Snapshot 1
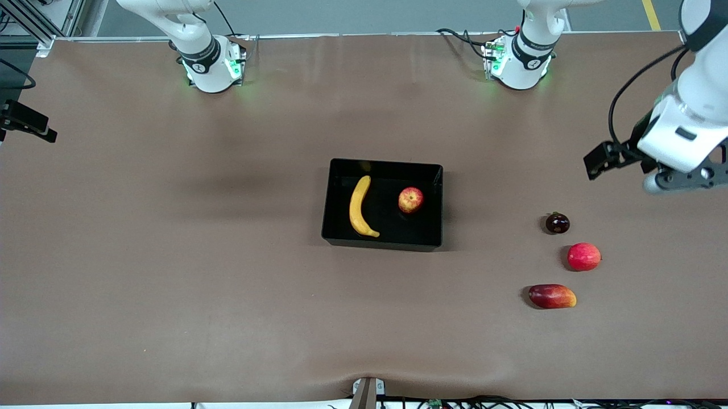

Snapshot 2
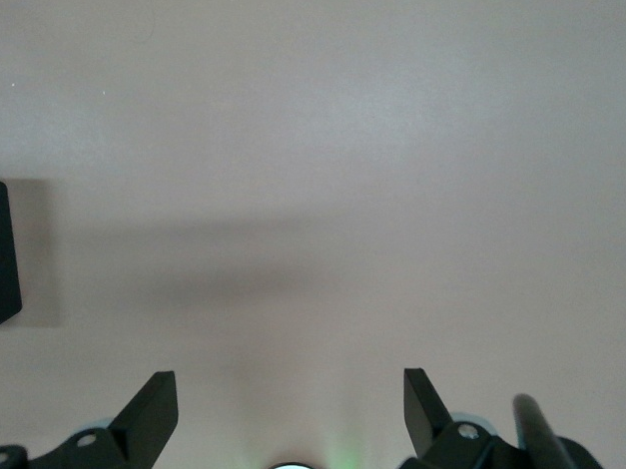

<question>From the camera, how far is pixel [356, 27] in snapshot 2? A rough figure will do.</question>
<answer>Approximately 56cm.</answer>
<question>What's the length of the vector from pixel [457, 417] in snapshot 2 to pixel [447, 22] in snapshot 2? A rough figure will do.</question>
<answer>Approximately 65cm.</answer>
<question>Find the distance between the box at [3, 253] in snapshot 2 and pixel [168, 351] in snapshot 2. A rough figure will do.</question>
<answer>Approximately 30cm.</answer>
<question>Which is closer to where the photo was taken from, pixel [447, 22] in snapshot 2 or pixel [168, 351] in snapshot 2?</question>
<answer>Pixel [447, 22] in snapshot 2.</answer>
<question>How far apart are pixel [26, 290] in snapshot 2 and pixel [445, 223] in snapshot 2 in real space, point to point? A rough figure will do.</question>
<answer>Approximately 71cm.</answer>
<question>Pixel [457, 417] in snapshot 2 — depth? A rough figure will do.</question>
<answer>Approximately 68cm.</answer>
